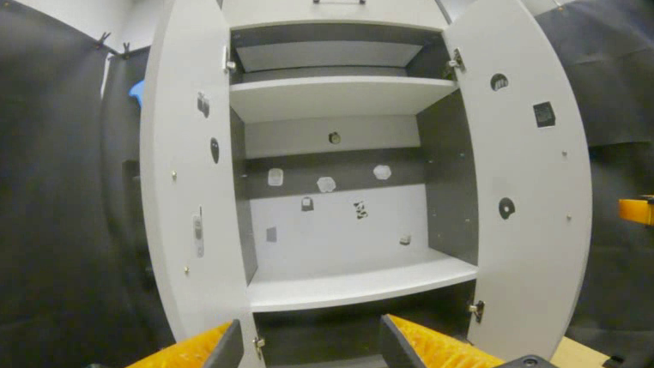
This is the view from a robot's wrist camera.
Looking at the spot at (451, 250) and the white cabinet near (336, 287), what sits nearer the lens is the white cabinet near (336, 287).
The z-distance from the camera to the spot at (401, 343) is 11 cm.
The z-distance from the camera to the drawer near (336, 6) is 47 cm.
The camera sees the spot at (118, 144) at a depth of 85 cm.
The spot at (387, 203) has a depth from the camera of 74 cm.
Between the spot at (118, 144) and the white cabinet near (336, 287), the distance is 100 cm.
From the viewpoint of this photo, the spot at (505, 342) is 34 cm away.
